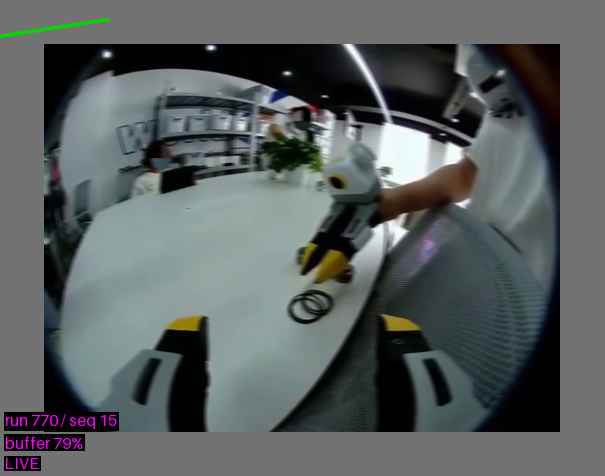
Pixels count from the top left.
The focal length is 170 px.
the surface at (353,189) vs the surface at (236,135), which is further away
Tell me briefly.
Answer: Farther: the surface at (236,135)
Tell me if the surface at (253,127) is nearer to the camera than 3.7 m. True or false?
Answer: true
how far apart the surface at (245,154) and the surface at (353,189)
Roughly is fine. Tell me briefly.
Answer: roughly 3.1 m
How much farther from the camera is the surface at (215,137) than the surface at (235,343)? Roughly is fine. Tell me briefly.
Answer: About 2.1 m further away.
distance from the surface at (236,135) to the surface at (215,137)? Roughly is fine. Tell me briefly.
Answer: 0.4 m
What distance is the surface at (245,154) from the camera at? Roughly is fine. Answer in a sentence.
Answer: That's 2.7 m.
